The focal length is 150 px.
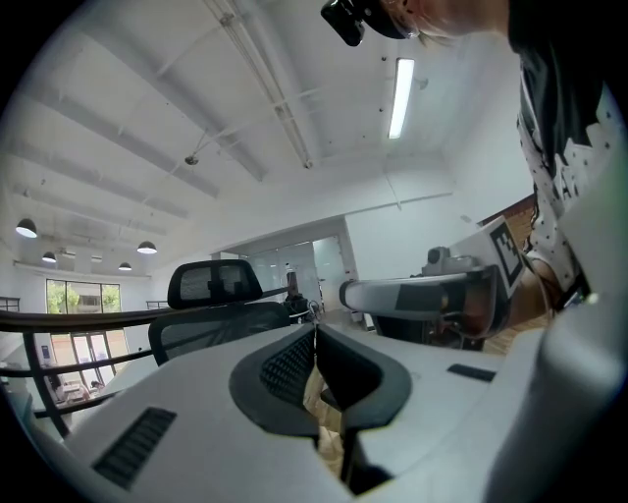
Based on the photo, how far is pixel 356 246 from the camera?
8.258 ft

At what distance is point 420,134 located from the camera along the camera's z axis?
1930mm

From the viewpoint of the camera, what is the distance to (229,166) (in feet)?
8.777

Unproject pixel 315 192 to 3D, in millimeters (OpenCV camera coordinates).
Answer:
(86, -1161, 2779)

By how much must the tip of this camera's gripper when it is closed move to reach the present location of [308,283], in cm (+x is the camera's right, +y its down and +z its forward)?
(-8.7, 97.9, 451.2)

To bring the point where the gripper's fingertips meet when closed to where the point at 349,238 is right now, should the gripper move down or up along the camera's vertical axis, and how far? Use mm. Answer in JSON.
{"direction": "up", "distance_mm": 281}

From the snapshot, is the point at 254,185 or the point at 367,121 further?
the point at 254,185

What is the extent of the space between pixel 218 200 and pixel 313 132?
298.0cm

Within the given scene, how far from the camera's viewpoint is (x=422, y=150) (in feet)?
7.503

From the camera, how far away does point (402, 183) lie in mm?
2368

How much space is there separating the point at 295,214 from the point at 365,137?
2.021m

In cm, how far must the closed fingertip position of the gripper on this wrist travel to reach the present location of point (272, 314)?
51.8

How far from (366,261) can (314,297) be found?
2.583 m

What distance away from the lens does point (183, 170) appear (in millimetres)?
2353

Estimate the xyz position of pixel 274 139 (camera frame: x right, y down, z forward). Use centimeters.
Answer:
(-66.5, -201.2, 225.9)

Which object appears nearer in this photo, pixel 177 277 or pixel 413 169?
pixel 177 277

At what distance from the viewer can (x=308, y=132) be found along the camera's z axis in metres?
2.014

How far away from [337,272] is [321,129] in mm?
3670

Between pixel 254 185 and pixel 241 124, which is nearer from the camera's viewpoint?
pixel 241 124

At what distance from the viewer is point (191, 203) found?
3.436 metres

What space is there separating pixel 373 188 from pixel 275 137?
2.011 m

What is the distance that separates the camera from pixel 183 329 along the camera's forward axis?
390 millimetres

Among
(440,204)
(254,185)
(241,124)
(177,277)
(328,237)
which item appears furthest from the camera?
(328,237)

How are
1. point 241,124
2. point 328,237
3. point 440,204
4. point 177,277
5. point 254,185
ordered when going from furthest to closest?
point 328,237 > point 254,185 > point 440,204 > point 241,124 > point 177,277

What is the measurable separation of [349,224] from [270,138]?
6.978 feet

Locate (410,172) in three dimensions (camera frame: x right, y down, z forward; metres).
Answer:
(1.925, -1.523, 2.336)

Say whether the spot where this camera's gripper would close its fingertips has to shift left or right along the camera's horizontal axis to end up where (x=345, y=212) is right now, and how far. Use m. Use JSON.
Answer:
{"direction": "right", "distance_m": 0.626}
